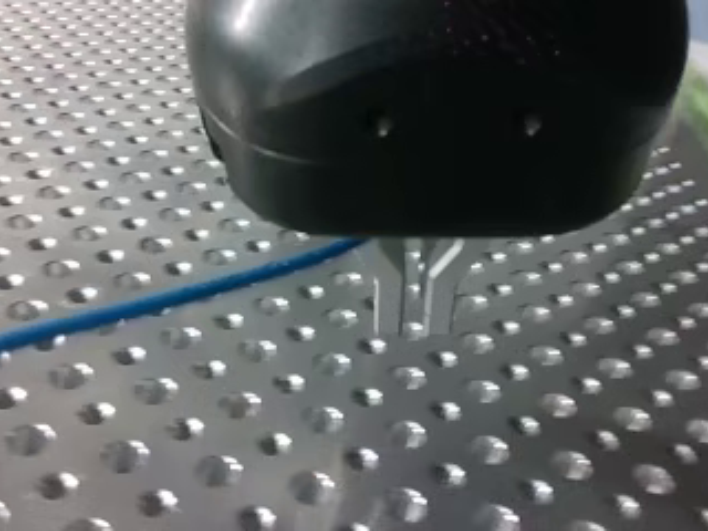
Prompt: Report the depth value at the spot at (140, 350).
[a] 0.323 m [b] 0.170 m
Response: [b] 0.170 m

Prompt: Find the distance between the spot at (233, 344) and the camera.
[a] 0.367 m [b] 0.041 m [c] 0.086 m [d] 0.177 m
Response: [d] 0.177 m

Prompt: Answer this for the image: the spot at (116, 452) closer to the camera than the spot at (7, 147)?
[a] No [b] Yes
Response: [b] Yes

